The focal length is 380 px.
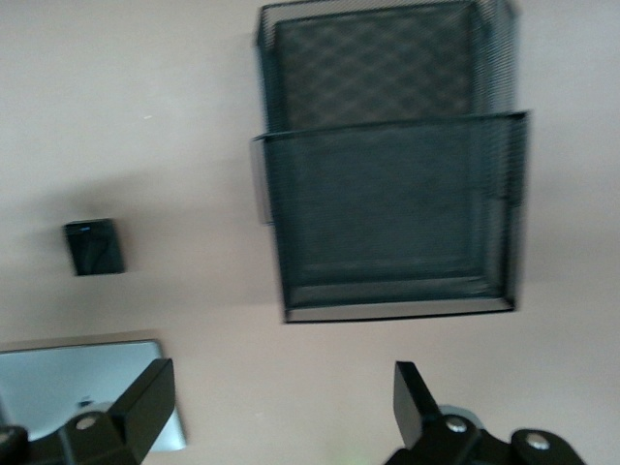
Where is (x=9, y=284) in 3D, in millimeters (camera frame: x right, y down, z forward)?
(-483, 80, 592)

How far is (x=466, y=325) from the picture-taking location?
555 millimetres

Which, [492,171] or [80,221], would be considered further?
[80,221]

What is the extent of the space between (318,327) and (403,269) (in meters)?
0.157

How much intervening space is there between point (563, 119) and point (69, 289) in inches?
29.46

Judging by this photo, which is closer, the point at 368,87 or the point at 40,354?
the point at 368,87

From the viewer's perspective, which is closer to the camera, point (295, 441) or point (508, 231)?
point (508, 231)

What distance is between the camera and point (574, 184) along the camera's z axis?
49.1 centimetres

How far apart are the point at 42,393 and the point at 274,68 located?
655 millimetres

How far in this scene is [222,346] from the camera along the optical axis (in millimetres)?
593

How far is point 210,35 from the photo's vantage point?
473mm

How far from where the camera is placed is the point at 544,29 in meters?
0.447

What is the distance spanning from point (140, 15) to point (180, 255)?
12.70 inches

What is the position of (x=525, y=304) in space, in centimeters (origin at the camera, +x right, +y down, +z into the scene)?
(31.0, 10.3, 54.0)

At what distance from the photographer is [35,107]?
1.683 feet

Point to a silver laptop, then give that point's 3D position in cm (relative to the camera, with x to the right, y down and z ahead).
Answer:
(68, 388), at (-41.2, 26.2, 62.7)

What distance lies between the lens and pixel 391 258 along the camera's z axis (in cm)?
53.1

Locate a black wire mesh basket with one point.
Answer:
(388,174)

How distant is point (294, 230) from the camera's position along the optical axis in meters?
0.524
